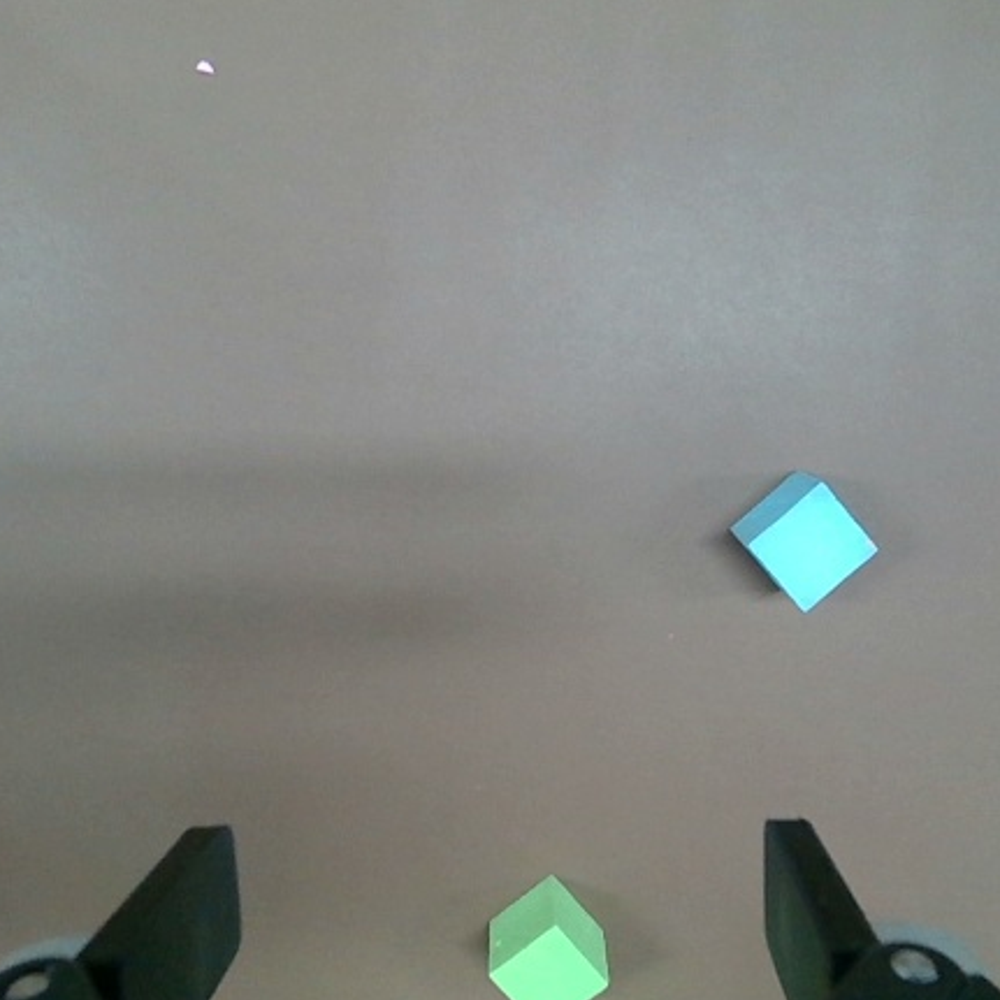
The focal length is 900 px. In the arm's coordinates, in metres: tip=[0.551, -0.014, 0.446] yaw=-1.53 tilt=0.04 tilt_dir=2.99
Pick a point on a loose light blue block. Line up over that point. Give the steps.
Loose light blue block: at (808, 539)
Going straight down, the gripper lands at: (544, 492)
Offset right in the image ≈ 0.164 m
Offset up in the image ≈ -0.024 m
Image right, in the arm's axes = (cos(yaw), sin(yaw)) = (cos(-1.53), sin(-1.53)) = (0.041, -0.999)
Image up, in the arm's axes = (-sin(yaw), cos(yaw)) = (0.999, 0.041)
Move = offset right · image right + offset up · image up = 0.164 · (0.041, -0.999) + (-0.024) · (0.999, 0.041) = (-0.017, -0.165) m
Goal = tip + move = (0.551, -0.014) + (-0.017, -0.165) = (0.534, -0.179) m
Distance to move = √((-0.017)² + (-0.165)²) = 0.166 m
Lined up before the move (within 0.02 m)? 0.166 ≥ 0.02, so no
